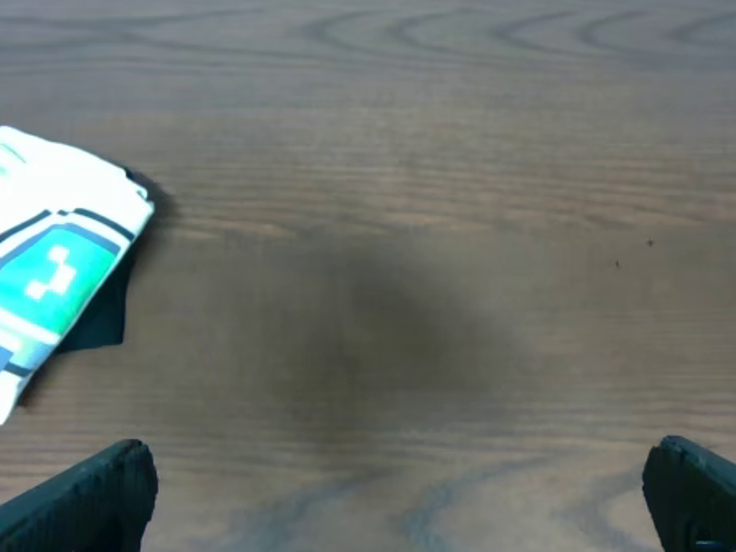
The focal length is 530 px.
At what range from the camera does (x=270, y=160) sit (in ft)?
1.513

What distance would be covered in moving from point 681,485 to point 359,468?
0.278 m

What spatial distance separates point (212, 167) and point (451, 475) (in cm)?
31.5

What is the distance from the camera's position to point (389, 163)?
45.8cm

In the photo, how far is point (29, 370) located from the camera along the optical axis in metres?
0.331

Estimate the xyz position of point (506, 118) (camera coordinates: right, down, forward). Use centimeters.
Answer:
(12.9, -14.7, 48.2)

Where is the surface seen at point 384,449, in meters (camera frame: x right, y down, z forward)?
(0.012, 0.114, 0.343)

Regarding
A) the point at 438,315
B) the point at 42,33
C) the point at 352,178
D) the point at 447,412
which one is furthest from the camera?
the point at 42,33

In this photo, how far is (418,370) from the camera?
36.8 cm

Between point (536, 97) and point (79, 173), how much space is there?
0.393m

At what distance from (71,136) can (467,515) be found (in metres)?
0.449

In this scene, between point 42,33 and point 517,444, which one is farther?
point 42,33

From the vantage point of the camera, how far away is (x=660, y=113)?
48.4 cm

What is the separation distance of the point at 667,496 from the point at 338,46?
0.526 meters

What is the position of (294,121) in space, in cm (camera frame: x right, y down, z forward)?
(-6.6, -14.0, 48.2)

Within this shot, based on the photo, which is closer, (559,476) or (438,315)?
(559,476)

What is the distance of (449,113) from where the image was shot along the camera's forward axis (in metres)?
0.486

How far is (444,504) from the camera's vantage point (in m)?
0.326

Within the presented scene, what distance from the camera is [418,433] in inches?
13.69

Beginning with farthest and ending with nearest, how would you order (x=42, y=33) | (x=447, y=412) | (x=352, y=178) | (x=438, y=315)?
1. (x=42, y=33)
2. (x=352, y=178)
3. (x=438, y=315)
4. (x=447, y=412)

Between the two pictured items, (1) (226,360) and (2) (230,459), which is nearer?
(2) (230,459)

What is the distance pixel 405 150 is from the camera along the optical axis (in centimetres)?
46.5

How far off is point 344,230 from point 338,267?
34 mm
